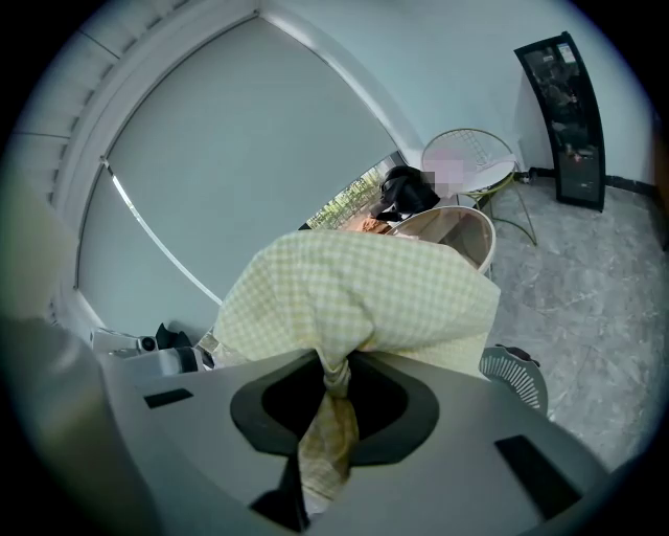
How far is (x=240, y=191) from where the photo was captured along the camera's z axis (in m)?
0.830

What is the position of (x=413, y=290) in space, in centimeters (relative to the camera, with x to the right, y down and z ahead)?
(4.8, 1.3, 9.2)

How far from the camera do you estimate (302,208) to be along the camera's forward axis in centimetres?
95.8

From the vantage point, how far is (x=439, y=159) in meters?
0.690

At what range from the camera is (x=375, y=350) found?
9.3 centimetres

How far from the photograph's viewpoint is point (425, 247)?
0.096 meters

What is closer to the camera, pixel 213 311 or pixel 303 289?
pixel 303 289

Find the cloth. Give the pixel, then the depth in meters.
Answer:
(355, 294), 0.094 meters

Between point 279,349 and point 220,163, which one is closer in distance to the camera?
point 279,349

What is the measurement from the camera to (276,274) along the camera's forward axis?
0.104 meters

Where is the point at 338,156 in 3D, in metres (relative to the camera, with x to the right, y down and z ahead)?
(0.007, -0.734, 0.886)

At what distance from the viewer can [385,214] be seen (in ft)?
3.352

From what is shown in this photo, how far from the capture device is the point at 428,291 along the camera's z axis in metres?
0.091

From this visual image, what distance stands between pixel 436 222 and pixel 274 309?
0.943 metres

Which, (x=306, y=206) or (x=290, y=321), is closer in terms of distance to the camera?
(x=290, y=321)

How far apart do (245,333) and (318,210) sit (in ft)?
3.225

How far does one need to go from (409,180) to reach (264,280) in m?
1.015

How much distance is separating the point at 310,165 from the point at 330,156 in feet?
0.471
